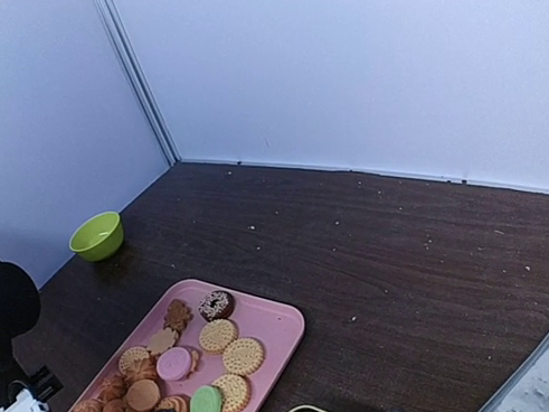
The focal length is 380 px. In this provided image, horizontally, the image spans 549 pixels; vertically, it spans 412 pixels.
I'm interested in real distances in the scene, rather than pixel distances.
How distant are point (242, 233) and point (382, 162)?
278mm

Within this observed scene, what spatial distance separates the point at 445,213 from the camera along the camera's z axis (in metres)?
0.509

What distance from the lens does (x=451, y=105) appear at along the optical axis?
20.33 inches

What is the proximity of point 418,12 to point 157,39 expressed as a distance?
21.54 inches

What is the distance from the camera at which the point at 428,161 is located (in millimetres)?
594

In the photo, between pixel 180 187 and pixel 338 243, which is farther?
pixel 180 187

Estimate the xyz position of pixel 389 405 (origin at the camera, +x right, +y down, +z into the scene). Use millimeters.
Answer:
(110, 188, 314)

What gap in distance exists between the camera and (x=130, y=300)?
545 mm

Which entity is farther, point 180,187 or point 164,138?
point 164,138

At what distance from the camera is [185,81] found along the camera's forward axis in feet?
2.575

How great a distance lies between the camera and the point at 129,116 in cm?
85.3

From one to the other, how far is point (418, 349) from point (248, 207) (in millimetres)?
393

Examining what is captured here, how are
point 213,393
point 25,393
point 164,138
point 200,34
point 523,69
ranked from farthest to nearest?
point 164,138
point 200,34
point 523,69
point 213,393
point 25,393

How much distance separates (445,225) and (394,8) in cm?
31.6

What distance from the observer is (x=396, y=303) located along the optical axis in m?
0.412

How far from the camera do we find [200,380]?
39.3 cm

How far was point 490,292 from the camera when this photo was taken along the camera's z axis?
379 millimetres

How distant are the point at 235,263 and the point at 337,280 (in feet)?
0.524

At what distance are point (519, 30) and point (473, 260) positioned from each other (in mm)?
311

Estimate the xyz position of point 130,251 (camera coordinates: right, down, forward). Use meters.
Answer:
(-0.264, 0.081, 0.658)

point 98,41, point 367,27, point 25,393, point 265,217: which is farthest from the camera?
point 98,41

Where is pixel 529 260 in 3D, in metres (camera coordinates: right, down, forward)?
(0.316, 0.063, 0.393)

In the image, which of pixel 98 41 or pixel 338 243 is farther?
pixel 98 41
